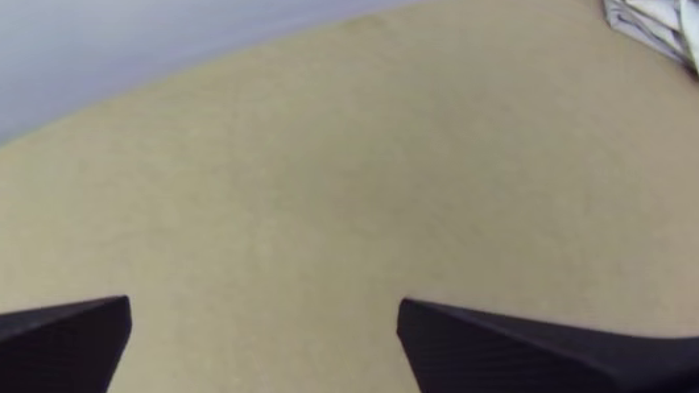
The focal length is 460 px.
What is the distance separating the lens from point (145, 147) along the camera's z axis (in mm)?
344

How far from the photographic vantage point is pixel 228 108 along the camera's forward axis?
0.368m

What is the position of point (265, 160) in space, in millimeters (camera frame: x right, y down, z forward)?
(-64, -28, 344)

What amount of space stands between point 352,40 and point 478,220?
211 millimetres

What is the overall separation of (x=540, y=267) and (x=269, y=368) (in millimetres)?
203

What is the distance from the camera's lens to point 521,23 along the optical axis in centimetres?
45.9

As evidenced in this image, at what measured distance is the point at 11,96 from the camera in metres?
0.384

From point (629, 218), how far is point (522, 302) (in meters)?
0.140

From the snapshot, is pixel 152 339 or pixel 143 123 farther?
pixel 143 123

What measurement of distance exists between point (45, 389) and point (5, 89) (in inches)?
18.30

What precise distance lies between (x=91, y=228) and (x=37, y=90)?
220 millimetres

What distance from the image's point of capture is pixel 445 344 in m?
0.090

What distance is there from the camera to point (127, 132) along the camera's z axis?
351 mm

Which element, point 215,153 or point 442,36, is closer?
point 215,153

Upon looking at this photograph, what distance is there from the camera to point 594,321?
29.3 cm

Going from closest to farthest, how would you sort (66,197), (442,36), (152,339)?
(152,339) < (66,197) < (442,36)

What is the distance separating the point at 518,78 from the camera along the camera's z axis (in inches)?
16.19

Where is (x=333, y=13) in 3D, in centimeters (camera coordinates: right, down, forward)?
(-1.4, -22.2, 52.5)

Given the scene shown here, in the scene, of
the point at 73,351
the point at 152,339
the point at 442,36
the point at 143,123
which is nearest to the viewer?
the point at 73,351

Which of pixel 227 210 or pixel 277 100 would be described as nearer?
pixel 227 210

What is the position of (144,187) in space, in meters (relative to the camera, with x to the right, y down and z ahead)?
(-0.157, -0.007, 0.324)

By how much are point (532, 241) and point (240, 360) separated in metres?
0.223

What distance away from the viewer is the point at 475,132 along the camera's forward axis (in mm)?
371
